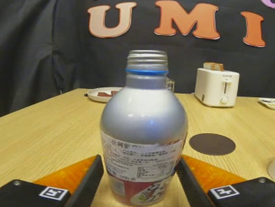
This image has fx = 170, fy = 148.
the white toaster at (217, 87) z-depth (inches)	20.9
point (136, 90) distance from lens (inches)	4.7
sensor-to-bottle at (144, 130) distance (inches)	4.3
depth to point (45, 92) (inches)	37.0
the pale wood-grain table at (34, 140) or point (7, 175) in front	point (7, 175)
